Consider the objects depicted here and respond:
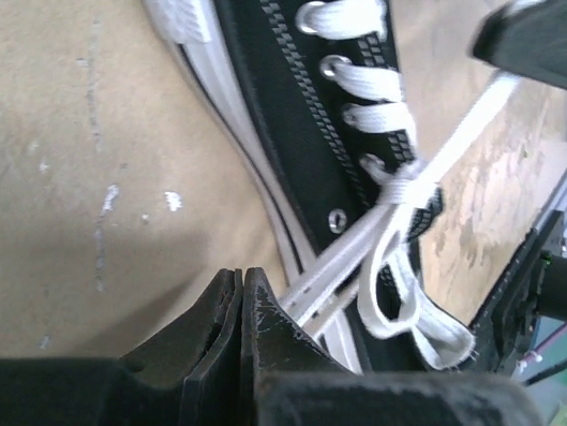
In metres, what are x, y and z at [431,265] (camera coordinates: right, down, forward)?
(0.095, 0.034, 0.303)

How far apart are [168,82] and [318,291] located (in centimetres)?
7.9

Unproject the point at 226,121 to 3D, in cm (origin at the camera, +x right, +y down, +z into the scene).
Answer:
(-1.7, -2.8, 13.9)

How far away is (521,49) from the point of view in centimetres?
13.6

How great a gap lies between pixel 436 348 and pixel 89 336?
138mm

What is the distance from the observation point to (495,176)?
37.3 cm

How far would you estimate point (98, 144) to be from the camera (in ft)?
0.400

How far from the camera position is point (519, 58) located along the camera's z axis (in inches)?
5.39

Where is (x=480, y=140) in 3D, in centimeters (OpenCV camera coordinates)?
(14.1, -5.2, 33.3)

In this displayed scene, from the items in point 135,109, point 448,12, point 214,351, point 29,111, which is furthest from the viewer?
point 448,12

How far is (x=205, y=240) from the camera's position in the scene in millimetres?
156

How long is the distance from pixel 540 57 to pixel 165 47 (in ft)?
0.366

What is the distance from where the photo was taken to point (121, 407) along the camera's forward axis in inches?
1.35

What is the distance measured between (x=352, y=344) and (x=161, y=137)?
0.113 metres

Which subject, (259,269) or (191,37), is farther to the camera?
(259,269)

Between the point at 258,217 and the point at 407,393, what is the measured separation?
14.3cm

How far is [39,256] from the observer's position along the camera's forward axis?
0.379ft

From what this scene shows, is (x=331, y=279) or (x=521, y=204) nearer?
(x=331, y=279)

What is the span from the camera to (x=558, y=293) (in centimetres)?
44.8

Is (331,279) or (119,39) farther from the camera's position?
(331,279)

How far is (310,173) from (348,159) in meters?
0.014

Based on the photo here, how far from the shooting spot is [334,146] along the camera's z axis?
0.144 metres

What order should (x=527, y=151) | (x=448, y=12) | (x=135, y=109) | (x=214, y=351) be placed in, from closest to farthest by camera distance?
(x=214, y=351)
(x=135, y=109)
(x=448, y=12)
(x=527, y=151)
